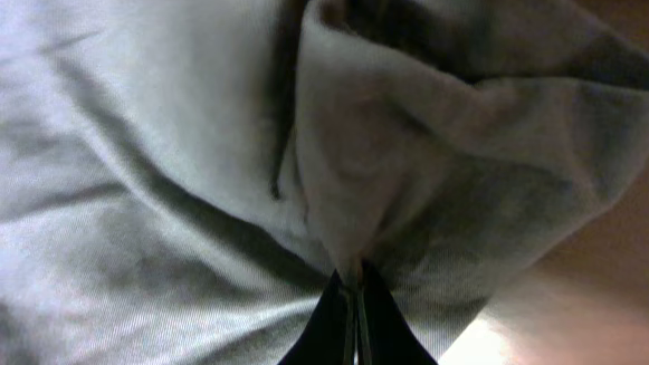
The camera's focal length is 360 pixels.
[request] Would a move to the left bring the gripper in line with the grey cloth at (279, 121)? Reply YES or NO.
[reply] YES
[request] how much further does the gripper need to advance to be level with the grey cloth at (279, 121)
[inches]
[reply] Approximately 1.3 in
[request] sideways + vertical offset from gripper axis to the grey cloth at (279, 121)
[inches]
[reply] Left 0.9 in, then up 1.5 in
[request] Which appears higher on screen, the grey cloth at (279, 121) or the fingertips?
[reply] The grey cloth at (279, 121)
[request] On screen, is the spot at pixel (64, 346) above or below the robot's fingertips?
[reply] Below
